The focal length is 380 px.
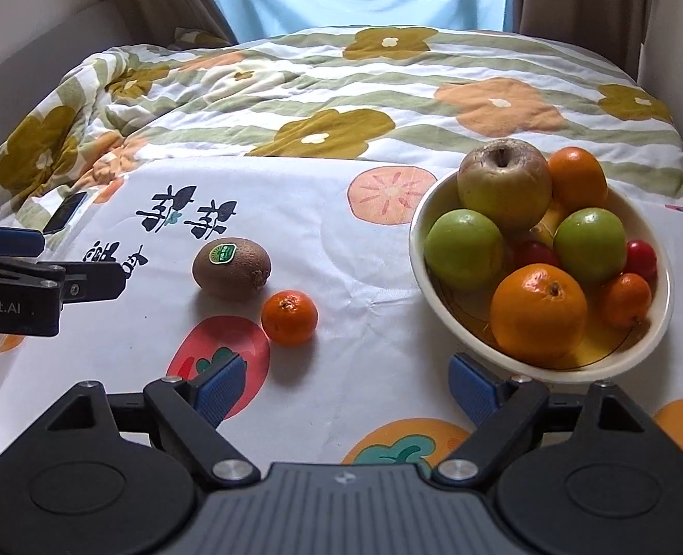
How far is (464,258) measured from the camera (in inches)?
8.77

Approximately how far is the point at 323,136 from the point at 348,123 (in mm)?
62

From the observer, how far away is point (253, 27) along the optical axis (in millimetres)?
1410

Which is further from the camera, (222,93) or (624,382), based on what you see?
(222,93)

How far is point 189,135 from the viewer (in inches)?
33.79

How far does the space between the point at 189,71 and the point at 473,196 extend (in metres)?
1.145

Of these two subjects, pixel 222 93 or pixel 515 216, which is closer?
pixel 515 216

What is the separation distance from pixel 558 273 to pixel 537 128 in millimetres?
624

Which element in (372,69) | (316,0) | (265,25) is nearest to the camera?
(372,69)

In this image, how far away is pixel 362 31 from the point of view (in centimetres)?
106.0

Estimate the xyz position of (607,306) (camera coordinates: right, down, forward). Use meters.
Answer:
(0.172, 0.020, 0.204)

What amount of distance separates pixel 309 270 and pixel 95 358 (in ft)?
0.648

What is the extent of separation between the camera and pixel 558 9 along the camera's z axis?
0.927 m

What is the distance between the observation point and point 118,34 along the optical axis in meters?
1.223

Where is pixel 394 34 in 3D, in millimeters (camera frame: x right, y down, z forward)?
(166, -756, 1013)

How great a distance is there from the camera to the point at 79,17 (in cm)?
100.9

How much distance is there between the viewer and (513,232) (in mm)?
247

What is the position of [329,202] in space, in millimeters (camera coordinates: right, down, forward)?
(-10, -66, 336)

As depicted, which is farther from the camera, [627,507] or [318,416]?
[318,416]

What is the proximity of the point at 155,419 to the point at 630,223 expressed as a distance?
1.073ft

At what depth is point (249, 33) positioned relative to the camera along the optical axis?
143.5 cm

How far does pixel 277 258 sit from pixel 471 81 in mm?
761

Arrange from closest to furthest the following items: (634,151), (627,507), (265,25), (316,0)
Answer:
(627,507) < (634,151) < (316,0) < (265,25)
